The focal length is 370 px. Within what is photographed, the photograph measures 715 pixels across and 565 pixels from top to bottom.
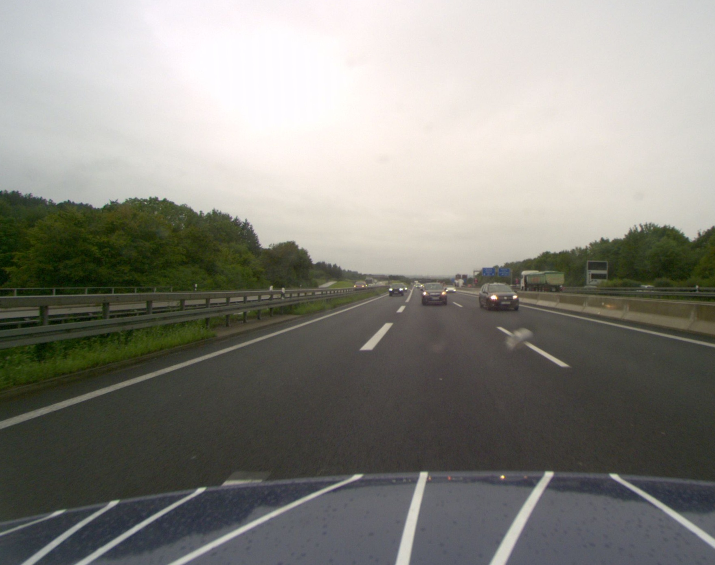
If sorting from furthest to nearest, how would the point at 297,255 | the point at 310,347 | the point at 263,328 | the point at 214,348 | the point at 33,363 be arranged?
the point at 297,255
the point at 263,328
the point at 214,348
the point at 310,347
the point at 33,363

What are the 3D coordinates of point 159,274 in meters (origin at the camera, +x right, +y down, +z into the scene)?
(-18.47, -0.74, 40.22)

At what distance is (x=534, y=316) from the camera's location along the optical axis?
53.2 feet

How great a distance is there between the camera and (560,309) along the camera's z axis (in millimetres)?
18331

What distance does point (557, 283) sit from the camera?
41.8m

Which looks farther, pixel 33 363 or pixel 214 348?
pixel 214 348

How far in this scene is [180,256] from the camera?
4403 cm

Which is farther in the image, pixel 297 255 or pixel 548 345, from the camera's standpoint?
pixel 297 255

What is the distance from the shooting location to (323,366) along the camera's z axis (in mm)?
8058

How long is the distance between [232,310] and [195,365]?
213 inches

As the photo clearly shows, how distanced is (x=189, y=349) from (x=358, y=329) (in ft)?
17.7

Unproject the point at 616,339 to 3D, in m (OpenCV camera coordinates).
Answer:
(7.05, 1.55, 8.93)

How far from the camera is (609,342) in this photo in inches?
334

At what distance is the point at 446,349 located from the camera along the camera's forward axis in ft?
29.8

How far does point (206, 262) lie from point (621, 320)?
44.6 meters

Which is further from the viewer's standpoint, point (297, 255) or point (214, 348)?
point (297, 255)

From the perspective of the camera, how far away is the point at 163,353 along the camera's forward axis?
1016cm

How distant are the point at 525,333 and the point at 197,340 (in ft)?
31.8

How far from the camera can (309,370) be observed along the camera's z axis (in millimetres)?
7727

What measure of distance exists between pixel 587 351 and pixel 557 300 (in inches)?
514

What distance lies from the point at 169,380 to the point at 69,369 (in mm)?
1888

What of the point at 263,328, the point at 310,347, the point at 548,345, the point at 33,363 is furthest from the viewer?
the point at 263,328

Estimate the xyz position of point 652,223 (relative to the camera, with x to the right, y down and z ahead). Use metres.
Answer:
(61.85, -12.34, 67.61)
